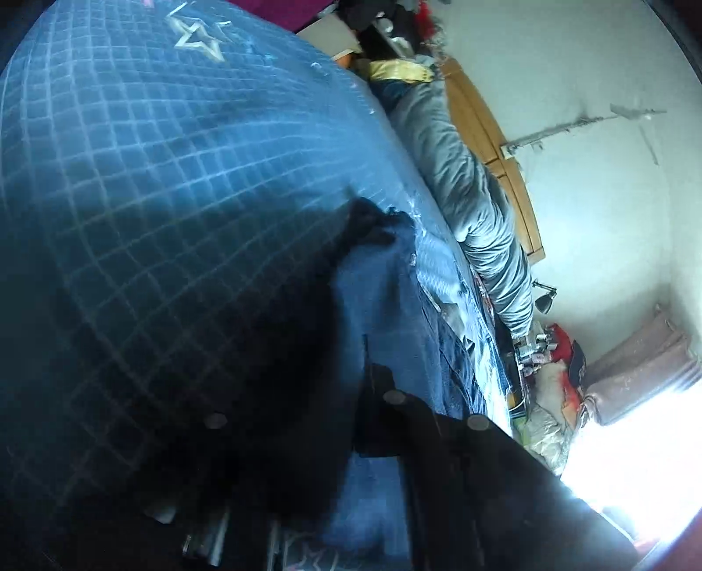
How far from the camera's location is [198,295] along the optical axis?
0.100m

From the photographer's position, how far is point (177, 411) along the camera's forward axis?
7.3 cm

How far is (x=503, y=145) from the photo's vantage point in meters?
1.306

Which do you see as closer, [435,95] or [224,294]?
[224,294]

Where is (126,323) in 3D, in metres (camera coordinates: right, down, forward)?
(-0.075, 0.014, 0.069)

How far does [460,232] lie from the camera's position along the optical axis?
3.169 ft

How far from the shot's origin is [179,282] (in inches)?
3.66

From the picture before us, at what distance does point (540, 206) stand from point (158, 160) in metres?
1.982

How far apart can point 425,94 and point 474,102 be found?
524mm

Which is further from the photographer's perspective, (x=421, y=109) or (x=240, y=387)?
(x=421, y=109)

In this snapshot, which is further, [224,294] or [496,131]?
[496,131]

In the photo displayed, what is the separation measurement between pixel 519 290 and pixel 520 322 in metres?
0.182

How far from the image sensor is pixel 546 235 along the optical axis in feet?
4.981

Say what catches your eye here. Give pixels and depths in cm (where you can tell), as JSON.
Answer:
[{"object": "grey duvet", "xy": [465, 193], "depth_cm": 94.4}, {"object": "wooden headboard", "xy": [496, 145], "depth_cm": 131.7}, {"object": "bright window", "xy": [636, 448]}, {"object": "garment", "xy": [386, 334]}]

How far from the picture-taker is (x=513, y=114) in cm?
121.5

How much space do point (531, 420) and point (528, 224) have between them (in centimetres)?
121.6

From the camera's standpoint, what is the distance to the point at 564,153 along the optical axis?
1.226m

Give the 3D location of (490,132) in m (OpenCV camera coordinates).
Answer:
(0.853, -0.900, 1.294)
